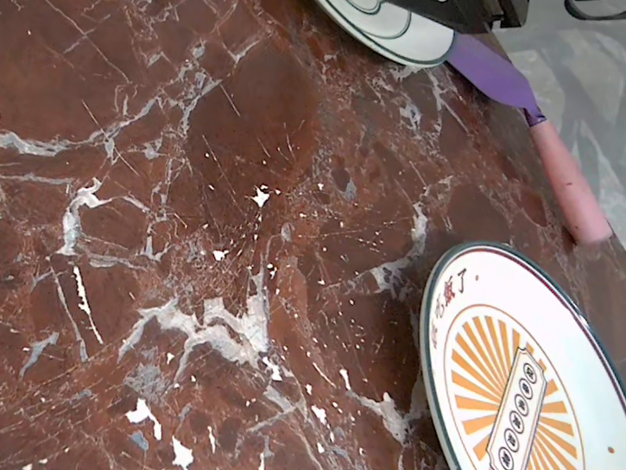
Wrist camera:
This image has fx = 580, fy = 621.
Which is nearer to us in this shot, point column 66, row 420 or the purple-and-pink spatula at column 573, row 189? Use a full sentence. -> Between point column 66, row 420 and the purple-and-pink spatula at column 573, row 189, the one closer to the camera is point column 66, row 420.
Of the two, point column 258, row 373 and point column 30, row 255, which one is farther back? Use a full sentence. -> In this photo, of point column 258, row 373 and point column 30, row 255, the more distant one is point column 258, row 373.
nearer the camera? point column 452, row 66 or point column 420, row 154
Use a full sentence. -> When point column 452, row 66 and point column 420, row 154 are compared by distance to the camera, the closer is point column 420, row 154.
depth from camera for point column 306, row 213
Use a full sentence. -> Seen from the camera, point column 306, row 213 lies at a depth of 35.0 centimetres.
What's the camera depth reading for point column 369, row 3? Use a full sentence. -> The z-distance from the camera to point column 369, row 3 is 49.4 centimetres.
